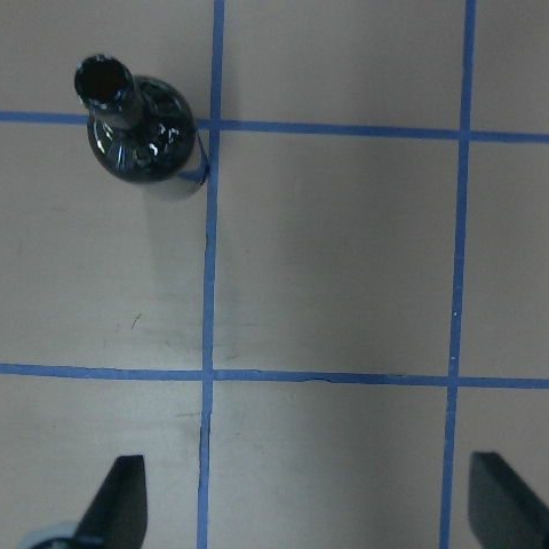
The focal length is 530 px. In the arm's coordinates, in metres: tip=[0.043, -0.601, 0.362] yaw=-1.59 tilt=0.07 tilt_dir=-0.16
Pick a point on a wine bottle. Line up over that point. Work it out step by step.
Wine bottle: pixel (136, 130)
Spot straight below the gripper: (272, 321)
Gap right in the picture ~ -0.085 m
Gap up in the picture ~ 0.138 m
Picture right, in the arm's axes = (cos(yaw), sin(yaw)) = (cos(-1.59), sin(-1.59)) = (-0.019, -1.000)
Picture up, in the arm's axes = (-sin(yaw), cos(yaw)) = (1.000, -0.019)
Move = gap right * picture right + gap up * picture up = -0.085 * (-0.019, -1.000) + 0.138 * (1.000, -0.019) = (0.140, 0.082) m
Target = tip + move = (0.043, -0.601) + (0.140, 0.082) = (0.183, -0.519) m
Distance to move = sqrt(0.140**2 + 0.082**2) = 0.162 m
Lined up to begin with (within 0.02 m)? 0.162 >= 0.02, so no
